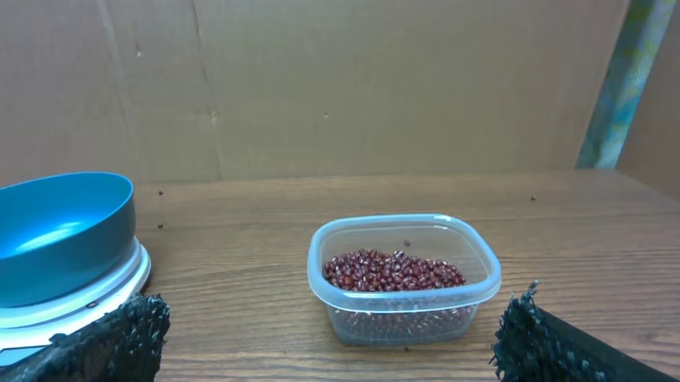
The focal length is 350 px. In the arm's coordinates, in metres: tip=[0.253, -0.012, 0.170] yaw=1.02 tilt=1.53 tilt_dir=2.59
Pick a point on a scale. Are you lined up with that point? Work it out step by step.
Scale: pixel (32, 323)
Going straight down, the gripper lands: below the picture
Error right in the picture ≈ -0.260 m
Error up in the picture ≈ 0.137 m
Picture right, in the arm's axes = (cos(yaw), sin(yaw)) = (cos(1.02), sin(1.02)) = (0.523, 0.852)
Picture up, in the arm's axes = (-sin(yaw), cos(yaw)) = (-0.852, 0.523)
Move = error right × picture right + error up × picture up = -0.260 × (0.523, 0.852) + 0.137 × (-0.852, 0.523) = (-0.253, -0.150) m
Goal = tip + move = (0.253, -0.012) + (-0.253, -0.150) = (0.000, -0.162) m
Length of the move = √((-0.253)² + (-0.150)²) = 0.294 m
Lined up (within 0.02 m)? 0.294 ≥ 0.02, so no
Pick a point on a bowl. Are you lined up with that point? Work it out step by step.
Bowl: pixel (67, 211)
Going straight down, the gripper lands: below the picture
Error right in the picture ≈ -0.314 m
Error up in the picture ≈ 0.270 m
Picture right, in the arm's axes = (cos(yaw), sin(yaw)) = (cos(1.02), sin(1.02)) = (0.523, 0.852)
Picture up, in the arm's axes = (-sin(yaw), cos(yaw)) = (-0.852, 0.523)
Move = error right × picture right + error up × picture up = -0.314 × (0.523, 0.852) + 0.270 × (-0.852, 0.523) = (-0.394, -0.126) m
Goal = tip + move = (0.253, -0.012) + (-0.394, -0.126) = (-0.141, -0.138) m
Length of the move = √((-0.394)² + (-0.126)²) = 0.414 m
Lined up (within 0.02 m)? 0.414 ≥ 0.02, so no
